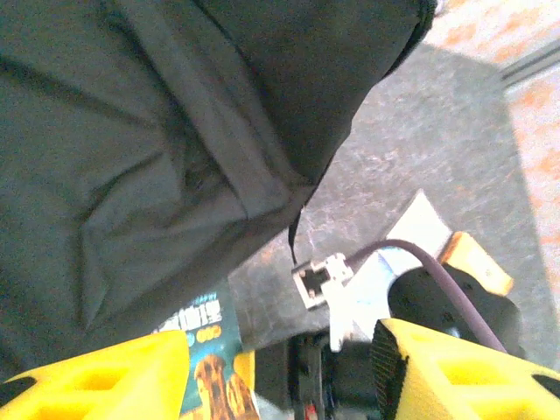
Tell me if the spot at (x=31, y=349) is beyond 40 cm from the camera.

no

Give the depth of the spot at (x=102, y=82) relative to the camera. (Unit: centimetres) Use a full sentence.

Measured from the camera, the spot at (x=102, y=82) is 24.0 cm away.

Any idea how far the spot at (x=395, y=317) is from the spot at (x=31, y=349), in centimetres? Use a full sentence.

The direct distance between the spot at (x=395, y=317) and the spot at (x=31, y=349) works out to 21.7 cm.

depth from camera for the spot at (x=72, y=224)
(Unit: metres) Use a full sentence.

The z-distance from the camera to the spot at (x=72, y=224) is 0.212 m.

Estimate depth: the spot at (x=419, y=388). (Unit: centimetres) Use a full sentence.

From where the picture was taken, the spot at (x=419, y=388) is about 6.5 cm away.

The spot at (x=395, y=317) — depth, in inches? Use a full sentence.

The spot at (x=395, y=317) sits 8.3 in from the camera.

